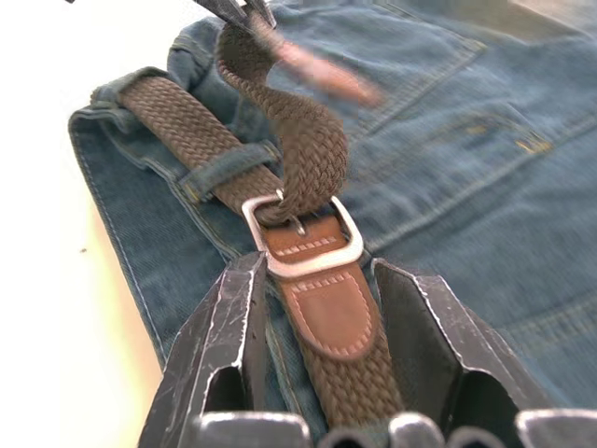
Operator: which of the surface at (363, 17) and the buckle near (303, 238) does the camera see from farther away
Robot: the surface at (363, 17)
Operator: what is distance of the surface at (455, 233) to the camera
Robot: roughly 16.2 cm
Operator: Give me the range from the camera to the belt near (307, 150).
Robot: roughly 14.3 cm
